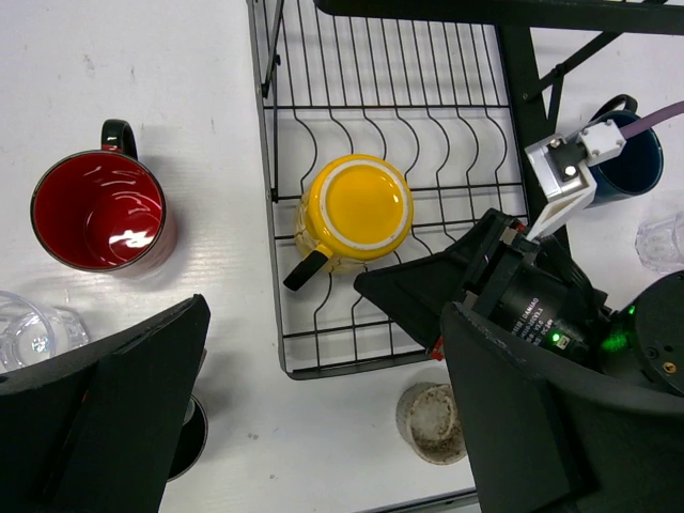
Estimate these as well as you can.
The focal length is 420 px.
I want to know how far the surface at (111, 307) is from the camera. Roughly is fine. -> It's roughly 37 centimetres from the lens.
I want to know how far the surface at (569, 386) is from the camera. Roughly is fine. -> It's roughly 7 centimetres from the lens.
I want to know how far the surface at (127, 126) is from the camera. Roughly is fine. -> It's roughly 33 centimetres from the lens.
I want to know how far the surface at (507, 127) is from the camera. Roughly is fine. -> It's roughly 48 centimetres from the lens.
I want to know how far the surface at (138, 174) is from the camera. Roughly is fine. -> It's roughly 33 centimetres from the lens.
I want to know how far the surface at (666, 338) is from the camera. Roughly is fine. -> It's roughly 17 centimetres from the lens.
